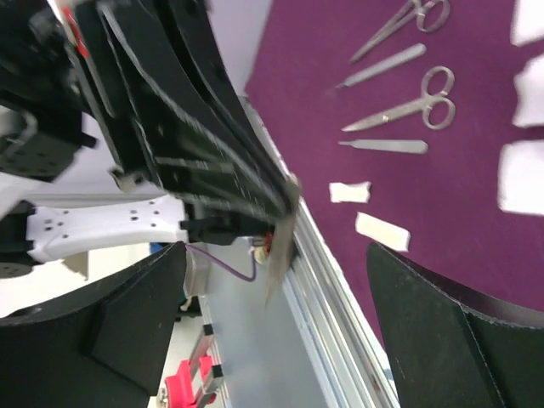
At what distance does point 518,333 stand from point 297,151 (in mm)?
445

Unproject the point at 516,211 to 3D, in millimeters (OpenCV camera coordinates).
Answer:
(165, 1, 229)

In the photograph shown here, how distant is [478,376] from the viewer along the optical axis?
0.218 feet

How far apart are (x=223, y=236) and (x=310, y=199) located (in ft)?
0.466

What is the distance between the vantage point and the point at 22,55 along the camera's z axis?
184 mm

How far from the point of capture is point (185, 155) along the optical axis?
0.180 meters

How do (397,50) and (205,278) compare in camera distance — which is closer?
(397,50)

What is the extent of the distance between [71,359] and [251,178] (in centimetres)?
10.6

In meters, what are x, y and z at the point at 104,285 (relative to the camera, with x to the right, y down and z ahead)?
(-0.049, 0.022, 0.094)

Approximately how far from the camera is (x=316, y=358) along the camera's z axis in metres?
0.450

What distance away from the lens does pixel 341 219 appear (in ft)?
1.318

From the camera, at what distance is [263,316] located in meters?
0.603

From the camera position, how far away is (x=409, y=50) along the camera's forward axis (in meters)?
0.307

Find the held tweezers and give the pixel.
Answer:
(283, 246)

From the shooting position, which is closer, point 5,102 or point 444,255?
point 5,102

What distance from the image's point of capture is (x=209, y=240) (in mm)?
493

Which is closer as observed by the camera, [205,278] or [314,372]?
[314,372]

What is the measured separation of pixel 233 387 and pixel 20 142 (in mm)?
690
